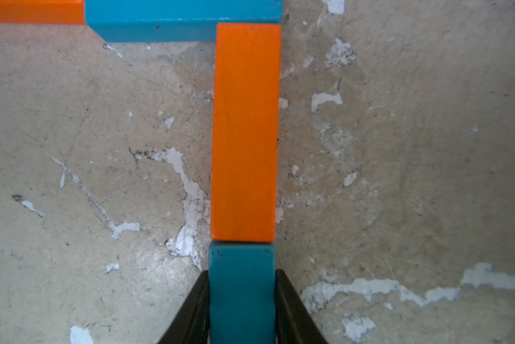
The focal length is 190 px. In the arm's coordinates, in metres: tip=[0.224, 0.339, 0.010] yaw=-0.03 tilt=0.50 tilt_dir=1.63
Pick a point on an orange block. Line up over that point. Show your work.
Orange block: at (245, 131)
Going straight down, the gripper lands at: (241, 281)
Offset right in the picture ≈ 0.003 m
Offset up in the picture ≈ 0.067 m
Picture right, in the arm's axes = (cos(yaw), sin(yaw)) = (cos(-0.03), sin(-0.03)) = (1.000, -0.030)
Picture up, in the arm's axes = (-sin(yaw), cos(yaw)) = (0.030, 1.000)
Move = offset right × picture right + offset up × picture up = 0.003 × (1.000, -0.030) + 0.067 × (0.030, 1.000) = (0.005, 0.067) m
New position = tip + move = (0.224, 0.339) + (0.005, 0.067) = (0.229, 0.406) m
Distance to move = √(0.005² + 0.067²) = 0.067 m
Lined up to begin with (within 0.02 m)? 0.067 ≥ 0.02, so no
